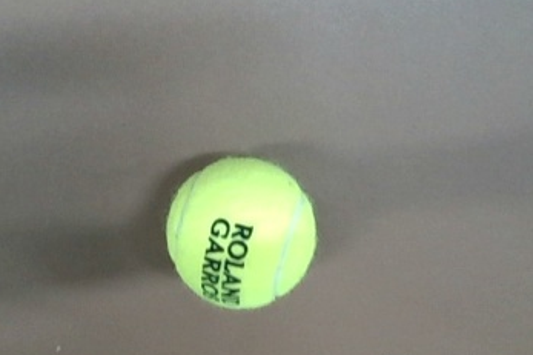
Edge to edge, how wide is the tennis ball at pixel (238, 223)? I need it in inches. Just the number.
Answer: 2.6
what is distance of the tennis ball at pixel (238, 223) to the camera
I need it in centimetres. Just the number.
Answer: 24.7
